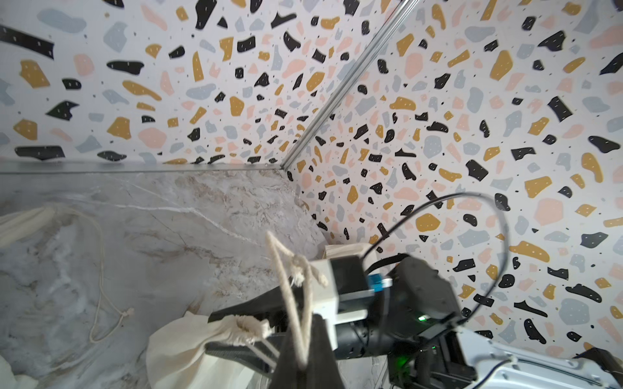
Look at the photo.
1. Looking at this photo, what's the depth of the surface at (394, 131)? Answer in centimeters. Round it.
68 cm, roughly.
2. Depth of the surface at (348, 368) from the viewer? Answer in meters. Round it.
The depth is 0.55 m.
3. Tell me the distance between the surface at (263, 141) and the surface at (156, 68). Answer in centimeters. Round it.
Approximately 36 cm.
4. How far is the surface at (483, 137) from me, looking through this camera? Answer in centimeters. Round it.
The depth is 57 cm.
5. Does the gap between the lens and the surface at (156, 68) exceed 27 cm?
yes
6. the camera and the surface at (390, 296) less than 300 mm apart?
yes
